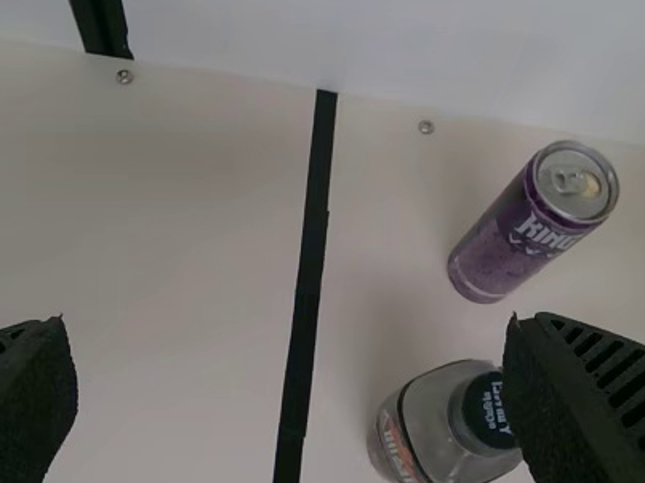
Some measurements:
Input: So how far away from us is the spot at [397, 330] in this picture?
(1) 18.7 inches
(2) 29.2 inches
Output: 1
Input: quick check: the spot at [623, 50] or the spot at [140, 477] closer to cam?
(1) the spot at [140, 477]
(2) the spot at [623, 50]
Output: 1
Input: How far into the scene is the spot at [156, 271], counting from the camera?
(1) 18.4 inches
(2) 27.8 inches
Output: 1
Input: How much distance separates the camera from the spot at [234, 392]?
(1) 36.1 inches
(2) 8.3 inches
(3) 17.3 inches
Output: 3
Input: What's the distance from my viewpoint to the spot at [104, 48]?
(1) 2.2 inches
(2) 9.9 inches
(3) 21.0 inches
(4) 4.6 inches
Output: 3
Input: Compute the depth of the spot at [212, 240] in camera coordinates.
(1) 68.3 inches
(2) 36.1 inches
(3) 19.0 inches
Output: 3
